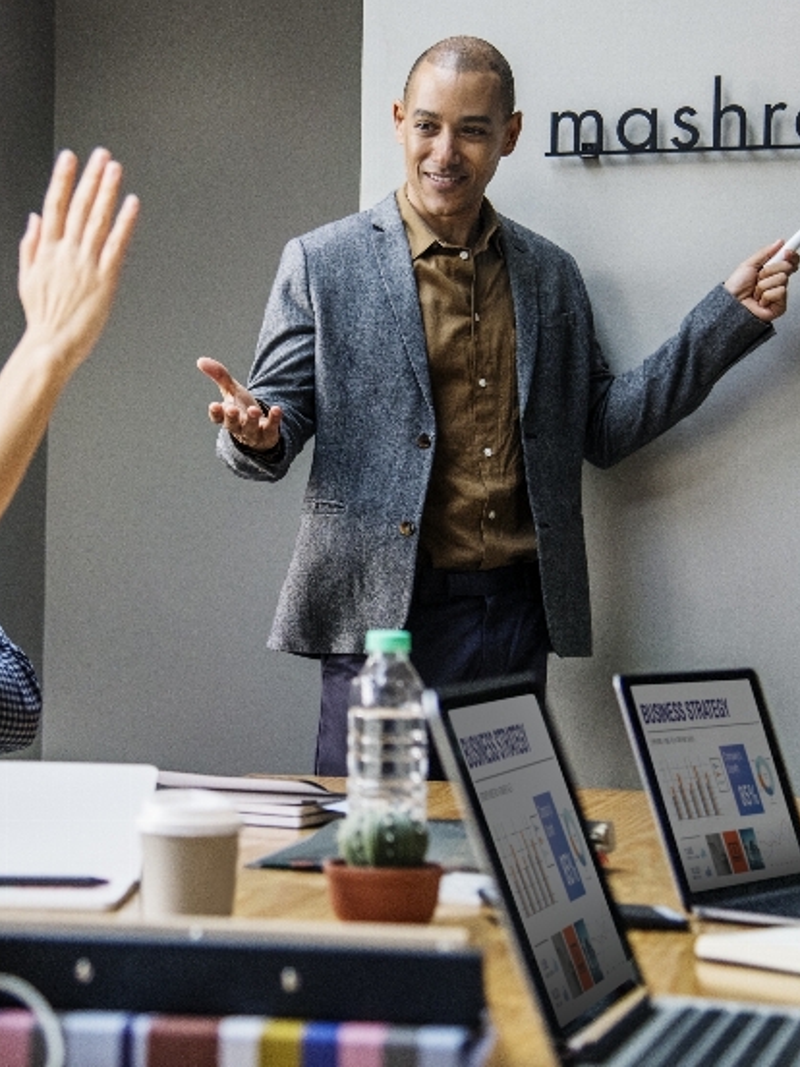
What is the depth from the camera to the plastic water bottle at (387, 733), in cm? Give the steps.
Edges: (383, 629), (381, 866)
Actual span across the line of sight ≈ 19.9 cm
Span in the image = √((383 − 381)² + (866 − 629)²) = 237 px
Focal length ≈ 1820 px
Distance from the camera = focal length × actual span / span in the image = 1820 × 19.9 / 237 = 152.8 cm
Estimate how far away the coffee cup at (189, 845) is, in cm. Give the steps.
Edges: (189, 789), (189, 915)
Actual span across the line of sight ≈ 9.1 cm
Span in the image = 915 − 789 = 126 px
Distance from the camera = focal length × actual span / span in the image = 1820 × 9.1 / 126 = 131.4 cm
